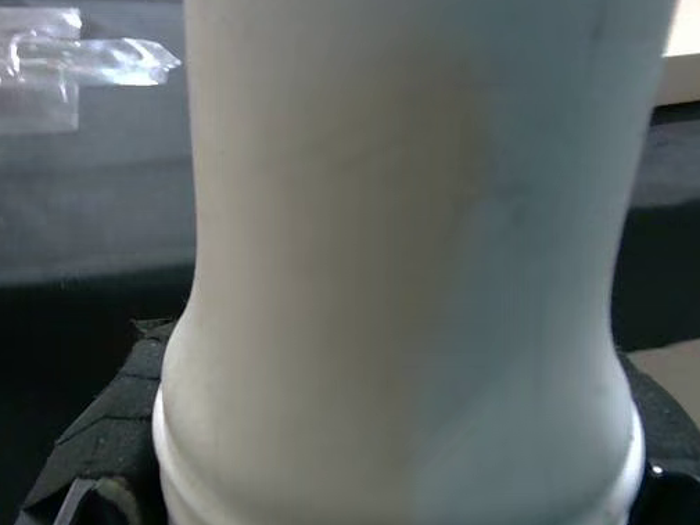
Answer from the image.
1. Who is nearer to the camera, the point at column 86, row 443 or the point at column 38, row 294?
point at column 86, row 443
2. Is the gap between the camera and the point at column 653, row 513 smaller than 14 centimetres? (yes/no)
Yes
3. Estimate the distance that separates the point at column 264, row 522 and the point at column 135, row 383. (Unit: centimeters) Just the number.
2.6
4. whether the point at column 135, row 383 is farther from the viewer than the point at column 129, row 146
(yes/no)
No
